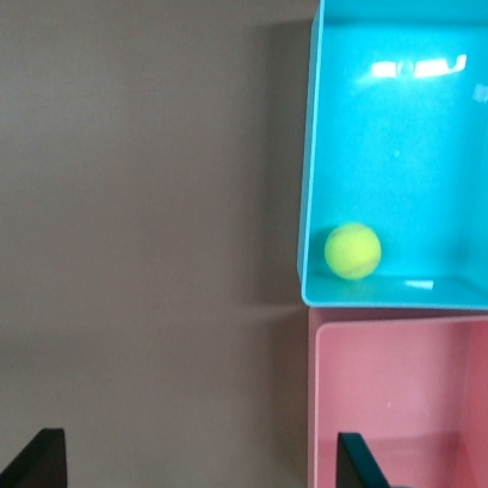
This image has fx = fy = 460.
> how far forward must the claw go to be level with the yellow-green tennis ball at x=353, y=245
33 centimeters
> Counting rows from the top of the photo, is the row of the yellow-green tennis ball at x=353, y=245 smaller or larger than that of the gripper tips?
smaller
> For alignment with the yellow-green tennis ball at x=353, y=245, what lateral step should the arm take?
14 centimeters to the right
